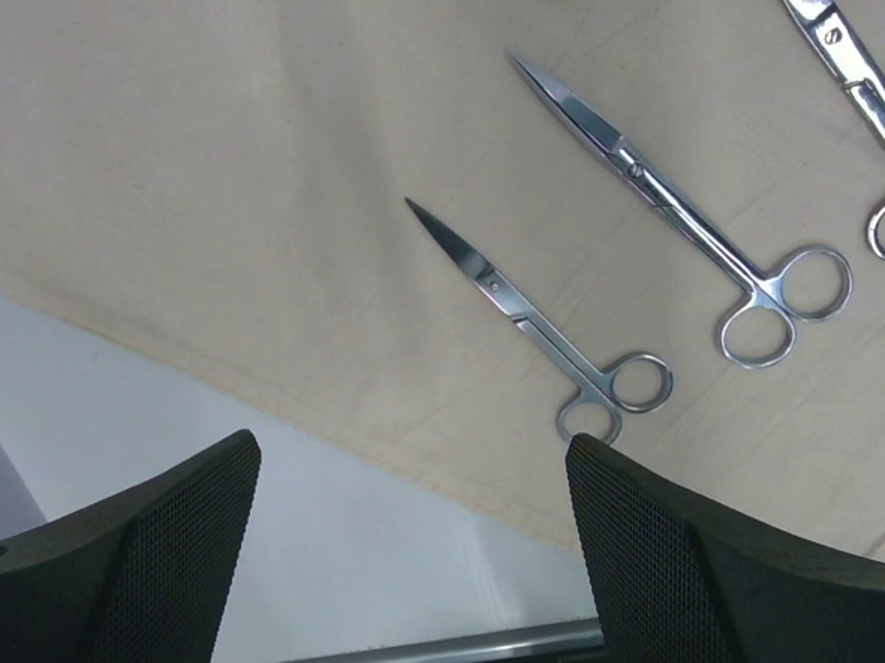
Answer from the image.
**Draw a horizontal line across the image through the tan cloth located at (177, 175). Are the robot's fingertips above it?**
no

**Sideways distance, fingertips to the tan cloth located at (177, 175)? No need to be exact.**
9 centimetres to the left

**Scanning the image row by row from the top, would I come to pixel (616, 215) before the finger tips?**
yes

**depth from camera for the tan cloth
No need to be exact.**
22 centimetres

